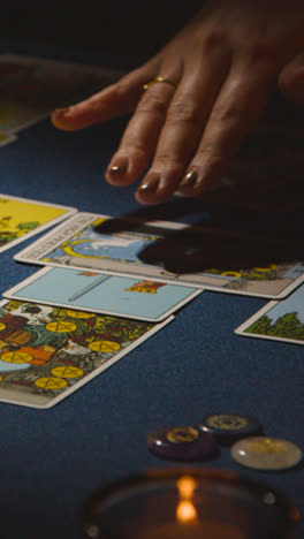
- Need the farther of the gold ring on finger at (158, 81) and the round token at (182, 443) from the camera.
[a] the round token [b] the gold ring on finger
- b
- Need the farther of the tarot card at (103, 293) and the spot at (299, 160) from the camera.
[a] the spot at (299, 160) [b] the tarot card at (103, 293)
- a
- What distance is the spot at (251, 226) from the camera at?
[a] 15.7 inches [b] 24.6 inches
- b
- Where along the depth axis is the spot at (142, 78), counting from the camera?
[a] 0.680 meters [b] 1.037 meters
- a
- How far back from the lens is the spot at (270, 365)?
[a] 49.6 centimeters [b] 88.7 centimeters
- a
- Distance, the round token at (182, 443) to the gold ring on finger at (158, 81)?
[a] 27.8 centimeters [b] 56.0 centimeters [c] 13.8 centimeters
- a
